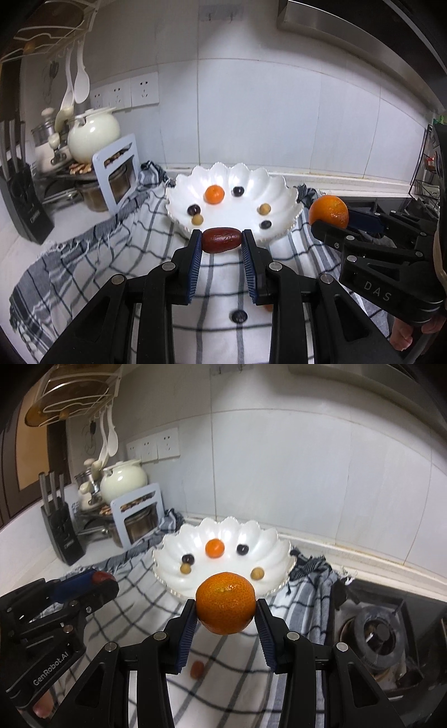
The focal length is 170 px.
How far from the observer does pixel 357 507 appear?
0.995 ft

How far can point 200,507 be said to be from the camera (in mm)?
497

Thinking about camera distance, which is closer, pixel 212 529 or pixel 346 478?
pixel 346 478

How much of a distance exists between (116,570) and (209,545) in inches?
10.11

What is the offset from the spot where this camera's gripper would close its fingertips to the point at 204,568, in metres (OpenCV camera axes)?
(-0.048, -0.008, 0.251)

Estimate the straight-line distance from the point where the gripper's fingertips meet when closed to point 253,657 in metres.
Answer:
0.146

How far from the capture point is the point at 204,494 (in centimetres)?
46.7

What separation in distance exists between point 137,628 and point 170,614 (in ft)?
0.218

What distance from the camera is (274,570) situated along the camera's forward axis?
34.6 centimetres

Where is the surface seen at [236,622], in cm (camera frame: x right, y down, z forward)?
(0.7, 4.1, 10.3)

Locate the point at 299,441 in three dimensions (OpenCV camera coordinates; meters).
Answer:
(0.159, -0.250, 0.288)

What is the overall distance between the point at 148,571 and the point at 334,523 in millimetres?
469

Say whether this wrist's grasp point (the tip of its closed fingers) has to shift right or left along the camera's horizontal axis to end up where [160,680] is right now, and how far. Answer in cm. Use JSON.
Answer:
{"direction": "left", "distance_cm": 2.6}

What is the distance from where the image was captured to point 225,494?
44.1 centimetres

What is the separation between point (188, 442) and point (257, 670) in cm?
53.0

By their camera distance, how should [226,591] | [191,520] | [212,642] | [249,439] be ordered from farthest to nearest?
1. [191,520]
2. [249,439]
3. [212,642]
4. [226,591]

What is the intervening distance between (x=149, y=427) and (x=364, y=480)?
61.6 centimetres

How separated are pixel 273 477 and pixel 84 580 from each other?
1.315 ft

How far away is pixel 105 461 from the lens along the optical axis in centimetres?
38.8

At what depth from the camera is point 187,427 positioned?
1.186 ft

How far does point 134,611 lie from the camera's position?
0.286 meters

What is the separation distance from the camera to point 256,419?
0.964 ft

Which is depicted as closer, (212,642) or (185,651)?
(185,651)

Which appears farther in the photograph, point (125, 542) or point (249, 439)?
point (125, 542)

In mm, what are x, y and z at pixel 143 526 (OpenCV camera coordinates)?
(-256, -92, 488)

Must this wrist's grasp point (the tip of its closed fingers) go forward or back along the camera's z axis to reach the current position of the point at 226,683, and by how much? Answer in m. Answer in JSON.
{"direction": "forward", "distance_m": 0.057}

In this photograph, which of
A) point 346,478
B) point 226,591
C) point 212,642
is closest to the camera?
point 226,591
